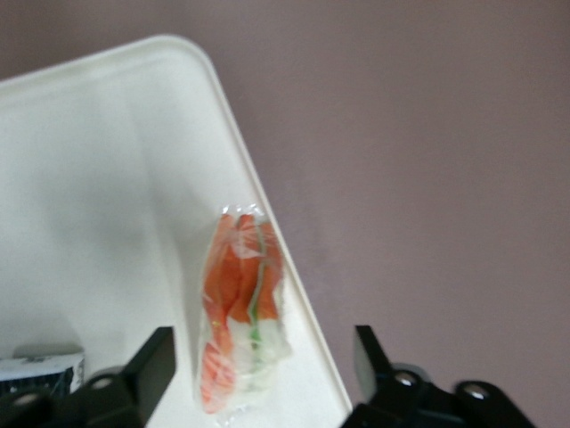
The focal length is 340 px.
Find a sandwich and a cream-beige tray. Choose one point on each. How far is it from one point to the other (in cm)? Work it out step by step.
Sandwich: pixel (241, 303), depth ≈ 18.0 cm
Cream-beige tray: pixel (89, 178), depth ≈ 25.4 cm
Gap across the image ≈ 14.4 cm
Depth gap = 25.4 - 18.0 = 7.4 cm
Straight-line distance = √(gap across the image² + depth gap²) = √(14.4² + 7.4²) = 16.2 cm
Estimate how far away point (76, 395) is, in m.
0.095
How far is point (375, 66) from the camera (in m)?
0.302
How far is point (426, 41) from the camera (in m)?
0.313
